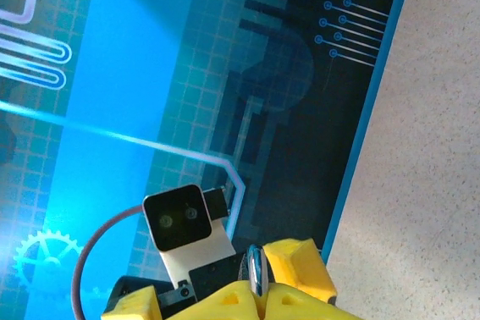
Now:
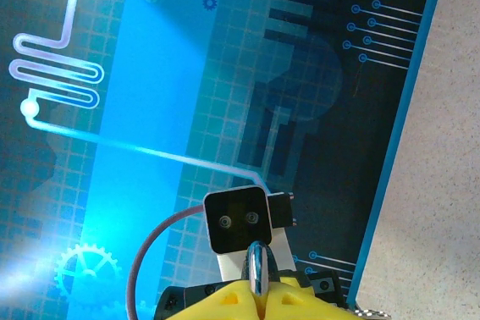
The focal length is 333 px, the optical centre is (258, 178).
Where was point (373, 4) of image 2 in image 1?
[344, 2]
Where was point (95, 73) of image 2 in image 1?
[61, 52]
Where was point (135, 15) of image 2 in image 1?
out of view
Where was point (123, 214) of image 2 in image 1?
[90, 200]
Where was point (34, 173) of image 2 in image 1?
out of view
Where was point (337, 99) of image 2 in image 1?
[308, 91]
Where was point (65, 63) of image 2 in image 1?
[28, 40]
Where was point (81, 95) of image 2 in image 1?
[46, 74]
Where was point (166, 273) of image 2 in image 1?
[134, 260]
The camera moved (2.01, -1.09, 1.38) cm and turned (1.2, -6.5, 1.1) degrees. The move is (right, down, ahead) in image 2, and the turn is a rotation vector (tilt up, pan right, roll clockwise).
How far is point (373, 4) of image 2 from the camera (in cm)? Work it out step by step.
In image 1: (344, 2)
Lens distortion: small
Without the rotation = (344, 2) rotated by (-1.2, 6.5, -1.1) degrees = (381, 3)
Shift in x = 381 - 373 = 8 px, too small to triangulate
Estimated depth ~ 67.4 cm
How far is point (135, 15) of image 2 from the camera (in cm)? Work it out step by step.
In image 1: out of view, so can't triangulate
Estimated depth ~ 68.1 cm
